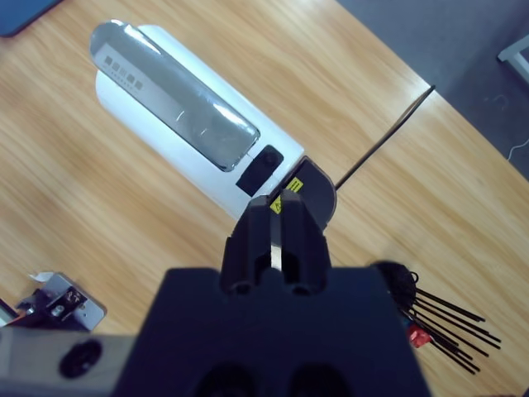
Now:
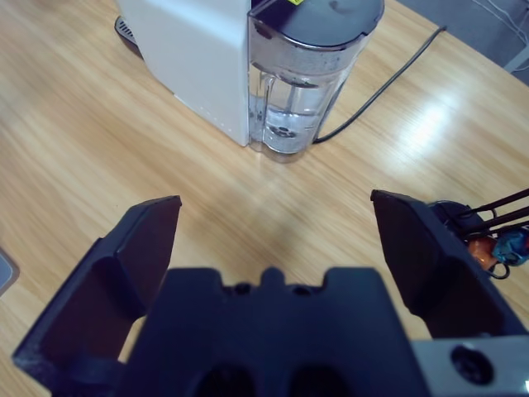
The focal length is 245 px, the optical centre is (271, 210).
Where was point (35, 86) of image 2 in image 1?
[79, 165]
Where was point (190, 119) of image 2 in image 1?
[205, 195]
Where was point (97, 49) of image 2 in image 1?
[122, 126]
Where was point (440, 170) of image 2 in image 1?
[389, 235]
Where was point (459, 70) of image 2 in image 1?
[433, 137]
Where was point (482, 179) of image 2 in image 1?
[421, 241]
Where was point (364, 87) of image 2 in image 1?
[343, 160]
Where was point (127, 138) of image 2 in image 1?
[160, 213]
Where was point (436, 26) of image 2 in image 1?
[425, 84]
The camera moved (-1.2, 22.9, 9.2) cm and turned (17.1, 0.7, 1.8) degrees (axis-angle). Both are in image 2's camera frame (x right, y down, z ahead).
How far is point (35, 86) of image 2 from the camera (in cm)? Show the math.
In image 1: (79, 165)
Lens distortion: too large to triangulate
Estimated depth ~ 32.4 cm
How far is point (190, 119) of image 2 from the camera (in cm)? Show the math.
In image 1: (205, 195)
Lens distortion: small
With the camera's turn undone = (205, 195) rotated by (-17.1, -0.7, -1.8) degrees = (201, 272)
Shift in y = 272 - 119 = 153 px
Pixels from centre = 272 - 210 = 62 px
Depth = (focal length * move down - pixels from centre * move ahead) / shift = (245 * 22.9 - 62 * 9.2) / 153 = (5610.5 - 570.4) / 153 = 5040.1 / 153 = 32.9 cm
